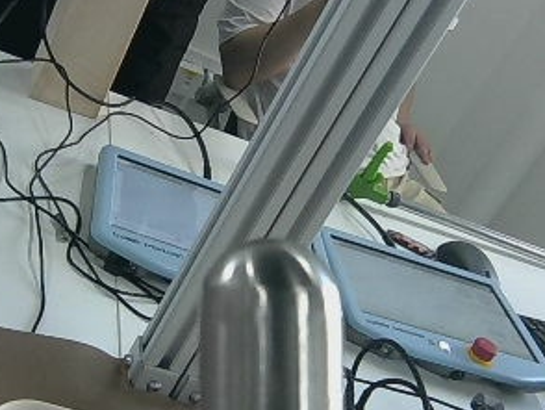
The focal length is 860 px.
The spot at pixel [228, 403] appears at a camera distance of 113mm.
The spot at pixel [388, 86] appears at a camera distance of 500mm.
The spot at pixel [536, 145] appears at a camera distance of 2526mm.
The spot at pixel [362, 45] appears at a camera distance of 482mm.
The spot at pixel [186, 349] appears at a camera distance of 585mm.
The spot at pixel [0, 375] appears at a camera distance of 547mm.
